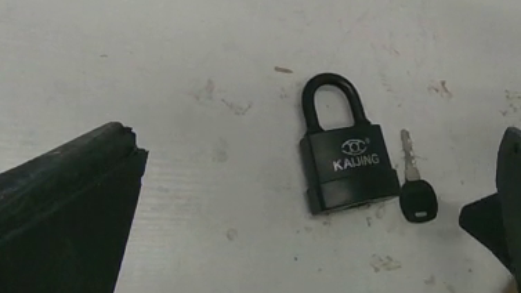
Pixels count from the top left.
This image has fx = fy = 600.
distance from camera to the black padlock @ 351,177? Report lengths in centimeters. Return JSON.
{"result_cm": 36.1}
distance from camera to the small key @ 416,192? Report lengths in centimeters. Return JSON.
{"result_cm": 40.2}
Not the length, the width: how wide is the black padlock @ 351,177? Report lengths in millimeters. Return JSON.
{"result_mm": 53}
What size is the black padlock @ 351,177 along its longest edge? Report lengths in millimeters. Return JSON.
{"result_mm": 90}
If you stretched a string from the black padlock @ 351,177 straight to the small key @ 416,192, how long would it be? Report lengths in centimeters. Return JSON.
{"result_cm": 6.3}
